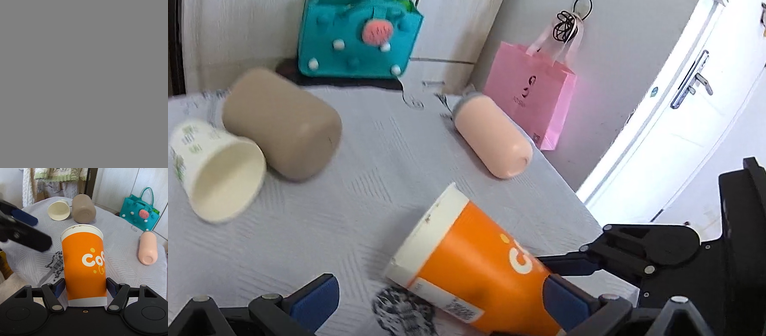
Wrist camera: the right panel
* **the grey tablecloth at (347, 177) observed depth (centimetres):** 29
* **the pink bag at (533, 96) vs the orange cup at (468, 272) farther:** pink bag
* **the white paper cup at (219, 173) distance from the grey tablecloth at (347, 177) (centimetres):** 12
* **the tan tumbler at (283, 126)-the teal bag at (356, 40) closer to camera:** tan tumbler
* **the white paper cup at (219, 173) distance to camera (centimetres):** 20
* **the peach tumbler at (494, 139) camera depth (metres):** 0.35
